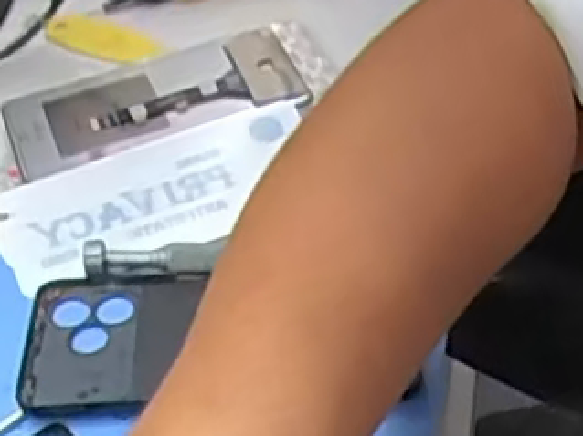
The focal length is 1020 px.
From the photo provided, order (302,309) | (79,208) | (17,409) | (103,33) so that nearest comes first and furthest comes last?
(302,309) → (17,409) → (79,208) → (103,33)

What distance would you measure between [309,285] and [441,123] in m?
0.082

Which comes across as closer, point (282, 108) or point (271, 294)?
point (271, 294)

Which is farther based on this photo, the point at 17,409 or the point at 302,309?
the point at 17,409

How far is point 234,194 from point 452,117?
0.225m

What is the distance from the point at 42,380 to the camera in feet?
1.415

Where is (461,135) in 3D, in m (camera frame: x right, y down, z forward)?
(0.050, -0.024, 0.303)

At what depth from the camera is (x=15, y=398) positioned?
1.406ft

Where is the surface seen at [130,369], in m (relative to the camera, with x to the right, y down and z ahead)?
(-0.070, 0.066, 0.441)

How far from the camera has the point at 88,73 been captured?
1.996 feet

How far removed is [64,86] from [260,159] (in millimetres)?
138

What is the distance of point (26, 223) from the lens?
20.04 inches

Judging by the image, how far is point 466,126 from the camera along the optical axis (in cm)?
30.5

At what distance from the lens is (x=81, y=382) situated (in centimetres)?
43.0

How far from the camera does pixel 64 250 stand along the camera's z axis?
49.5 centimetres

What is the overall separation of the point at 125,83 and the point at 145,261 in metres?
0.158

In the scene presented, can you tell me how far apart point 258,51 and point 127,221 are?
0.460 ft

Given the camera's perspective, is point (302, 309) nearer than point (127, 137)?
Yes

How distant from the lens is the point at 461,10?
351mm

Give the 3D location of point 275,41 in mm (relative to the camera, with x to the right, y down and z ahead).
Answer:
(-10, -101, 594)

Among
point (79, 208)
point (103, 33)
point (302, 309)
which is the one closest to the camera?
point (302, 309)

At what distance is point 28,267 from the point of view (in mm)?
489

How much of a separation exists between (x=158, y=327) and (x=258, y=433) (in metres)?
0.255
